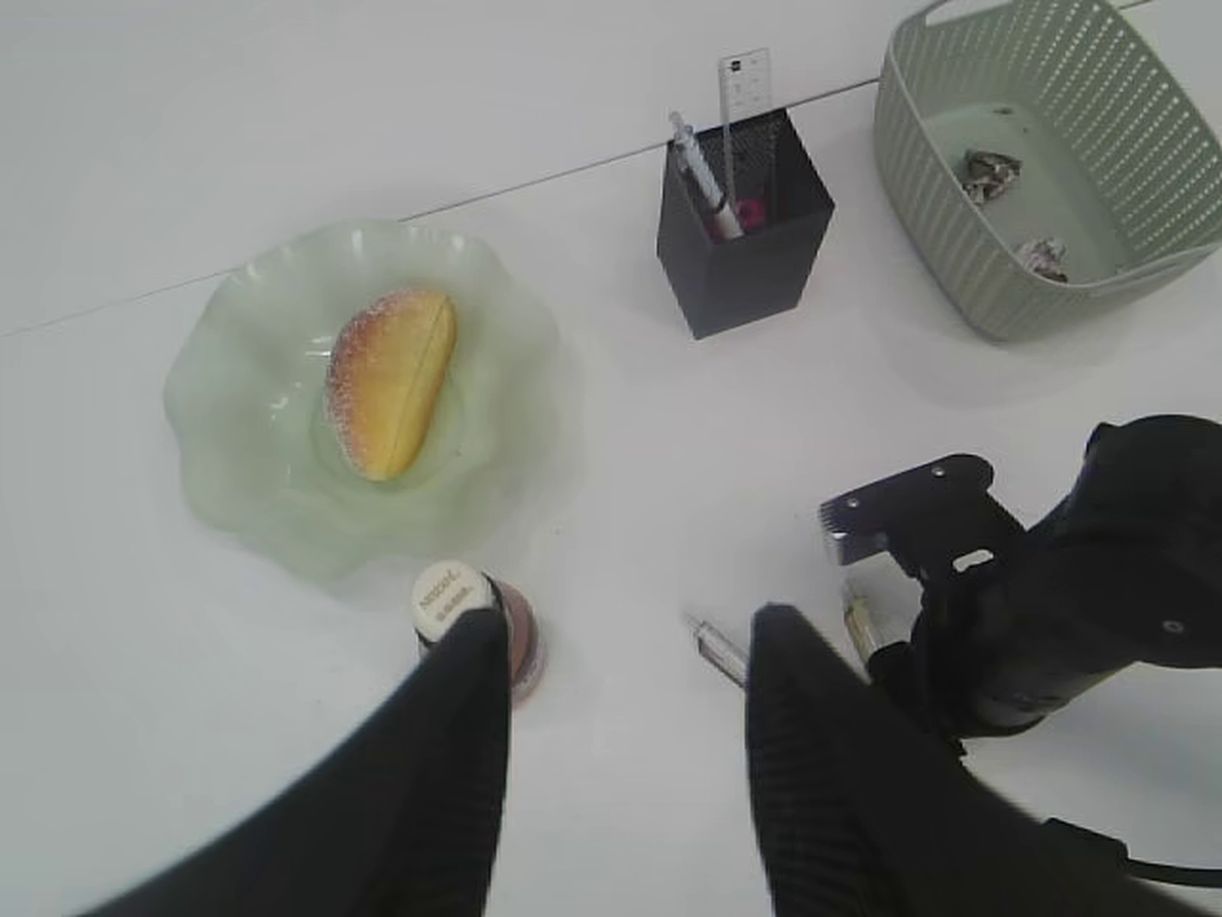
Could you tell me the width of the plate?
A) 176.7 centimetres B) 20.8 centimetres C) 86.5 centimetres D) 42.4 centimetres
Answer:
B)
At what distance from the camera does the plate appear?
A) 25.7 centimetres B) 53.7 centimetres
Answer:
B)
